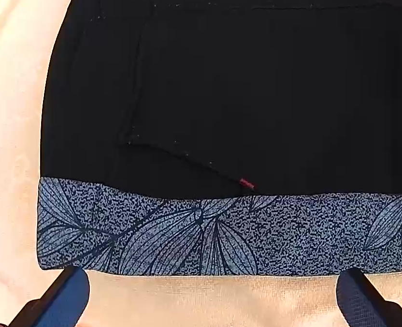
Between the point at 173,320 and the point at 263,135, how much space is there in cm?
15.4

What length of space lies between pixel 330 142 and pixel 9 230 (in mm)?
279

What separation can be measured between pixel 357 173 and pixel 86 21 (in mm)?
250

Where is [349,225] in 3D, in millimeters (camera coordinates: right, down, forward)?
(100, 41, 180)

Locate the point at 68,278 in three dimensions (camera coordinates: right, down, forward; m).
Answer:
(-0.050, 0.042, 0.098)

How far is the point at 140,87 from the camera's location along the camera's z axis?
210 millimetres

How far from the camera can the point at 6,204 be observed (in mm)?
232

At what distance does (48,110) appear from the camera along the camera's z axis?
8.27 inches

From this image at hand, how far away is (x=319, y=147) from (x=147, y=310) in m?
0.176

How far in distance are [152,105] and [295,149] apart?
4.08 inches

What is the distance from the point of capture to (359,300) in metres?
0.087

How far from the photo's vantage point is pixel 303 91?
20.1 cm

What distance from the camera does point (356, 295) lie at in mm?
91

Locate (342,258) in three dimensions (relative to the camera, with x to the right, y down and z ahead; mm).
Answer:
(94, 62, 176)

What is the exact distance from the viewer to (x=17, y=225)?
22.7 cm

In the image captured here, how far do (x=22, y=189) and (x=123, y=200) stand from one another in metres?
0.114

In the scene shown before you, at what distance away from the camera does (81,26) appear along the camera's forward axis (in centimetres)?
22.6

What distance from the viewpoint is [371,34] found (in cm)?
19.9
